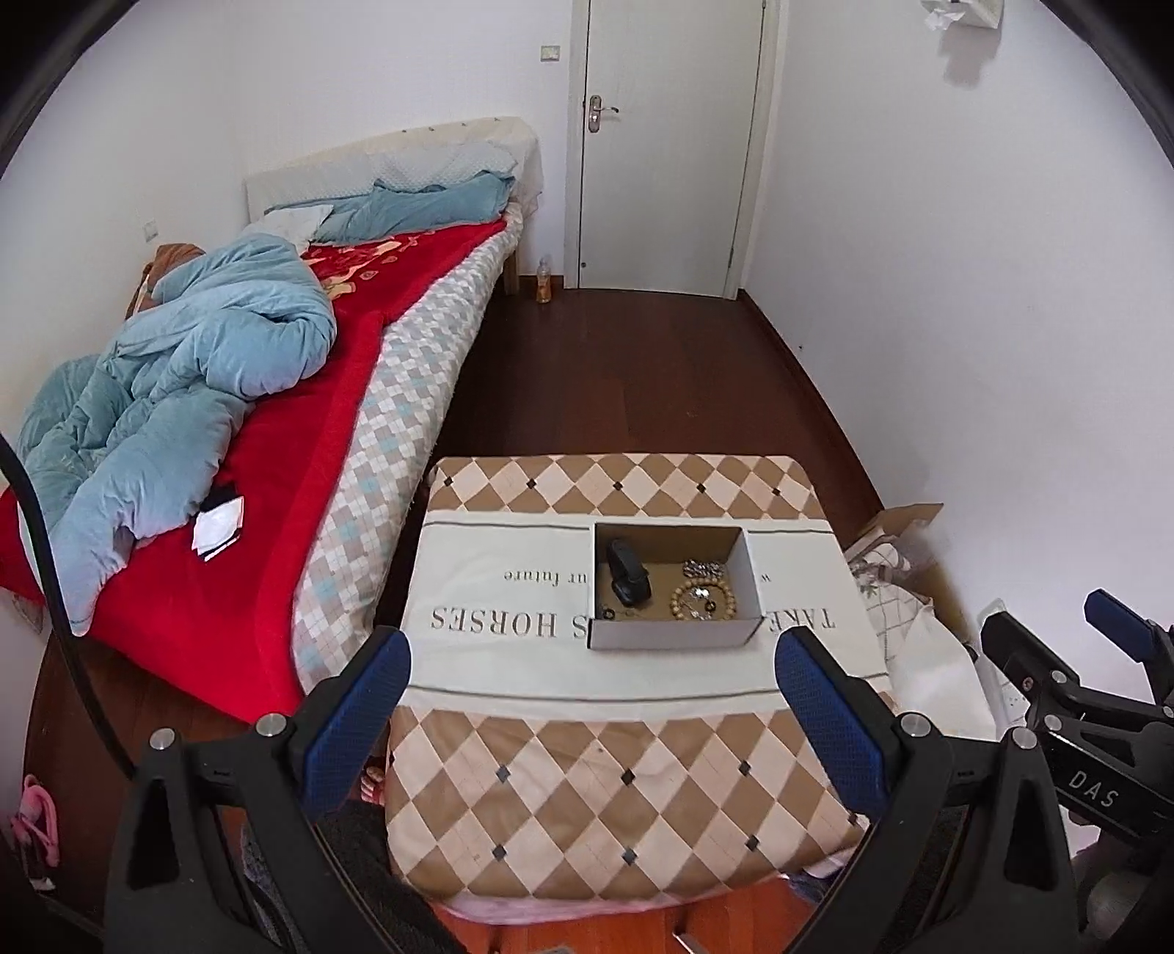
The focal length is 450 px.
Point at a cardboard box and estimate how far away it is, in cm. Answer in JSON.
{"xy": [662, 548], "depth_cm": 52.9}
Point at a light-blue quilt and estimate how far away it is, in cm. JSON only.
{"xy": [242, 346], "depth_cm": 58.0}
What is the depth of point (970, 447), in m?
0.765
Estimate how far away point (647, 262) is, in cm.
210.7
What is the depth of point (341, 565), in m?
0.505
